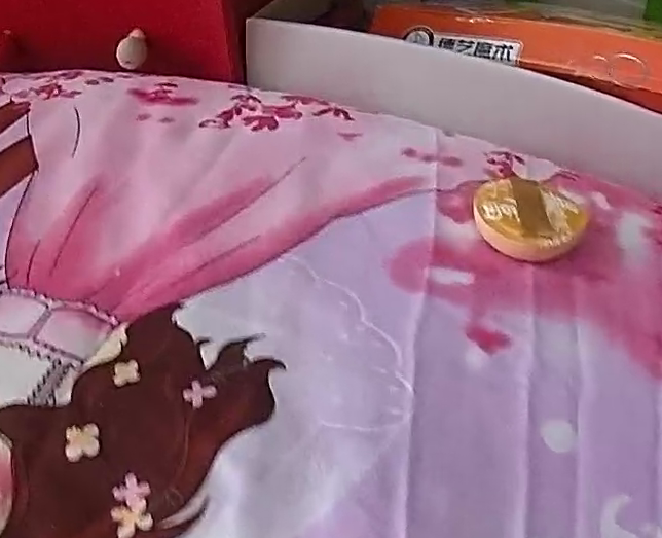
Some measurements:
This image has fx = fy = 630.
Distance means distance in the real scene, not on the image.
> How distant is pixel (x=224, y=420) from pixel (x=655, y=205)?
~27.5 centimetres
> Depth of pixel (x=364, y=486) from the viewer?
~18.7 centimetres
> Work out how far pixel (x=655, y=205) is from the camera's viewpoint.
~33.6 centimetres
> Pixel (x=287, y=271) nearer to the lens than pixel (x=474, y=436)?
no
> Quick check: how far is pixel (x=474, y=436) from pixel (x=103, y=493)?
~12.4 centimetres
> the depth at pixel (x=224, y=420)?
~20.3 centimetres
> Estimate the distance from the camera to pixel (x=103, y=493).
~18.0 centimetres
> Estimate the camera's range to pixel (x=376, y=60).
~38.2 centimetres
